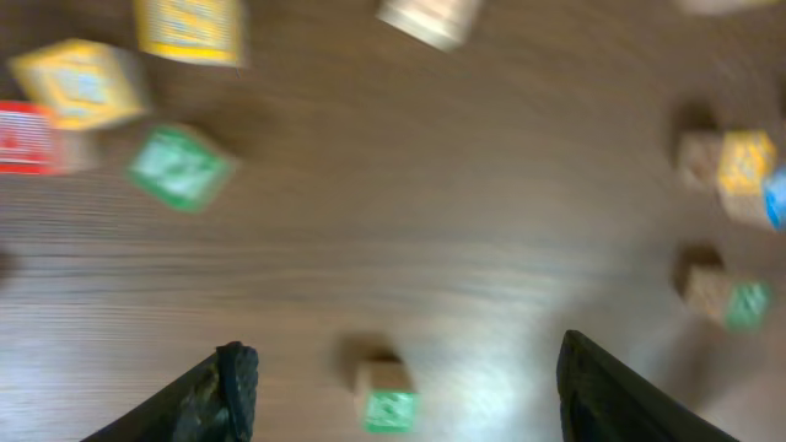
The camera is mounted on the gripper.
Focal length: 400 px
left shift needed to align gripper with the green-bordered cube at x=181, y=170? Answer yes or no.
yes
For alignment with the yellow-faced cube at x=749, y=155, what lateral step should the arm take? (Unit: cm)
right by 21.7 centimeters
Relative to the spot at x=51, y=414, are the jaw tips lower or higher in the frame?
higher
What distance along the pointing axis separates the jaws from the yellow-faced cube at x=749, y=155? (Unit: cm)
about 16.3 centimeters
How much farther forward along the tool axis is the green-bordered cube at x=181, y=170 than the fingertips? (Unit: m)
about 0.104 meters
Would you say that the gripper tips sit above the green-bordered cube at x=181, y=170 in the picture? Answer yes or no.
no
